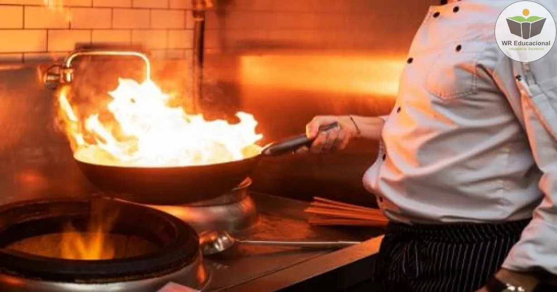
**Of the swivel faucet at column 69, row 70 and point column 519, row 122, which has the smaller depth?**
point column 519, row 122

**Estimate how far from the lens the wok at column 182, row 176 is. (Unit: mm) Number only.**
2130

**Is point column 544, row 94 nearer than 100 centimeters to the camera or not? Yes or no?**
no

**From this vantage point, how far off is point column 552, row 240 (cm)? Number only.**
185.9

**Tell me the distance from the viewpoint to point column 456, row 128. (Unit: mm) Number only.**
1973

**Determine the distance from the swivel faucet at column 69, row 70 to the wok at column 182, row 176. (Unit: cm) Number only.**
43.3

